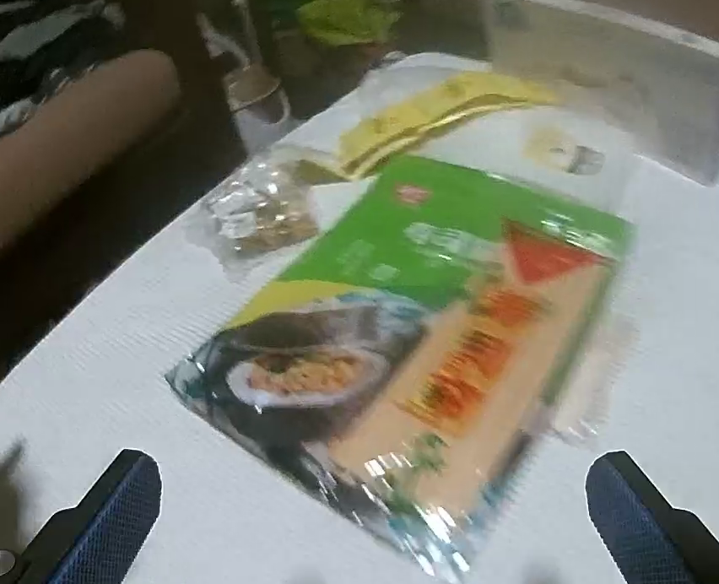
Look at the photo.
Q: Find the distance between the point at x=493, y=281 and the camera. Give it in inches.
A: roughly 13.0 in
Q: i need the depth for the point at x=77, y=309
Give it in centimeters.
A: roughly 40.8 cm
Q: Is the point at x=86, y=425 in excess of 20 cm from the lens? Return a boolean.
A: true
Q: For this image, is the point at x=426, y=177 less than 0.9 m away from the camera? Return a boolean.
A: true
